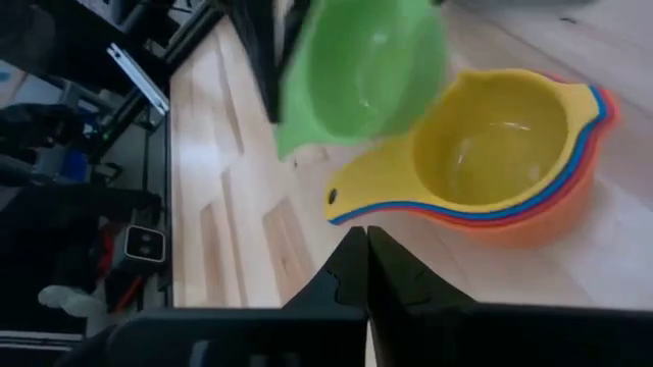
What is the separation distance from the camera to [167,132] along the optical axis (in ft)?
1.824

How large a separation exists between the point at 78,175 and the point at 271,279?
8.380 feet

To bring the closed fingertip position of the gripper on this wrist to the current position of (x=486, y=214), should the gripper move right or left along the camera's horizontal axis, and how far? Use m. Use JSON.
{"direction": "right", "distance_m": 0.057}

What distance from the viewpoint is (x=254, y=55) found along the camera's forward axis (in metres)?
0.160

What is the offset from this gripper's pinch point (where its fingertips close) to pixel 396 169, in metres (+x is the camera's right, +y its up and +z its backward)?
(0.025, 0.027, -0.070)

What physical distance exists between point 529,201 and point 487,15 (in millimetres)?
184

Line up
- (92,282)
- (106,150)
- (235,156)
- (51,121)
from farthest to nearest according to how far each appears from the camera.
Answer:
1. (92,282)
2. (106,150)
3. (51,121)
4. (235,156)

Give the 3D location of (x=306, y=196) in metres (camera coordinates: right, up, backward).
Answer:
(-0.021, -0.010, -0.294)

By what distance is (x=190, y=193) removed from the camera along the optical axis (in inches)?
16.75

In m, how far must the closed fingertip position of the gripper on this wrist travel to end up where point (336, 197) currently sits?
0.093

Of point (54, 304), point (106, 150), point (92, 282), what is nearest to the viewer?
point (106, 150)

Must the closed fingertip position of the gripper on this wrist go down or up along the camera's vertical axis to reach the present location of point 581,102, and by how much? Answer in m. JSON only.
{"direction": "up", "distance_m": 0.053}

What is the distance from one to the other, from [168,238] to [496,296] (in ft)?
1.209

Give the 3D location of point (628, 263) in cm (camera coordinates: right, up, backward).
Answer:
(13.7, -3.6, -15.0)

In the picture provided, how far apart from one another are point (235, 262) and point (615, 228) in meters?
0.285

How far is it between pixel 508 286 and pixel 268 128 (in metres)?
0.284

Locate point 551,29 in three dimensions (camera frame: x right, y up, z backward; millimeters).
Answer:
(146, 103, -216)

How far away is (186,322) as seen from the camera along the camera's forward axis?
3.3 centimetres

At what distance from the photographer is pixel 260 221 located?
318 mm

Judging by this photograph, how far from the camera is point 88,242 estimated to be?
6.492 ft

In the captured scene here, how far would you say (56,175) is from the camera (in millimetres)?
2029

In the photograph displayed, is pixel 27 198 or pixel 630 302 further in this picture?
pixel 27 198

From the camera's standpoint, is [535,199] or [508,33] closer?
[535,199]

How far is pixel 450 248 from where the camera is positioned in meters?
0.201

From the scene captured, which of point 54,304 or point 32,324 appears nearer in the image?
point 54,304

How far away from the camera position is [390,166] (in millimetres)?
183

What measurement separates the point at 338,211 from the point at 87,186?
7.537ft
